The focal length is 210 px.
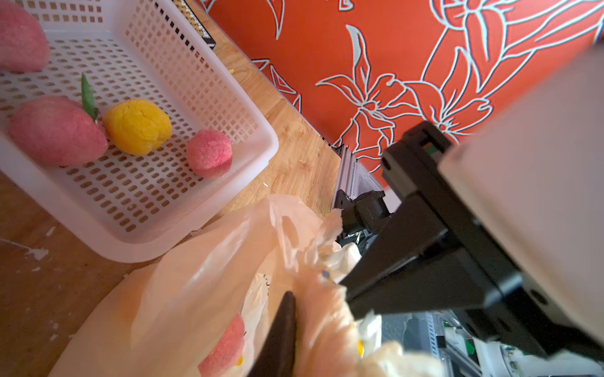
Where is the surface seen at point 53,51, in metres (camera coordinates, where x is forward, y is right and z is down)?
(0.279, -0.332, -0.162)

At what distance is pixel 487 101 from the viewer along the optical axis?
0.580 m

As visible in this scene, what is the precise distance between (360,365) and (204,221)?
202 mm

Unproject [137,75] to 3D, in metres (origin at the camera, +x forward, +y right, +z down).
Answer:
(0.343, -0.272, -0.162)

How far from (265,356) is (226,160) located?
0.965 ft

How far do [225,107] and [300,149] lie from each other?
0.252 m

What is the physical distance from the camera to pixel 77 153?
0.219 metres

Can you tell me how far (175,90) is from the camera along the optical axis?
36.4 cm

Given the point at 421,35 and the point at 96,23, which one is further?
the point at 421,35

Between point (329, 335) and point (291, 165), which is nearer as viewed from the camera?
point (329, 335)

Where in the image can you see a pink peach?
[226, 346]

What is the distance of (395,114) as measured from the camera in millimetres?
664

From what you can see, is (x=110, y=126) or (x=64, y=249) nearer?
(x=64, y=249)

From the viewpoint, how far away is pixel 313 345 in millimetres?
68

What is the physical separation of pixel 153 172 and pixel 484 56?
2.449ft

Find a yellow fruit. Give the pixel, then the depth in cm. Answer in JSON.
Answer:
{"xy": [137, 125], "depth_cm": 25.5}

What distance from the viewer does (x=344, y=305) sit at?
3.18 inches

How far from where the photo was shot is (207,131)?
31.6 centimetres

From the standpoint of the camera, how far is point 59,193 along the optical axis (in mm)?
160
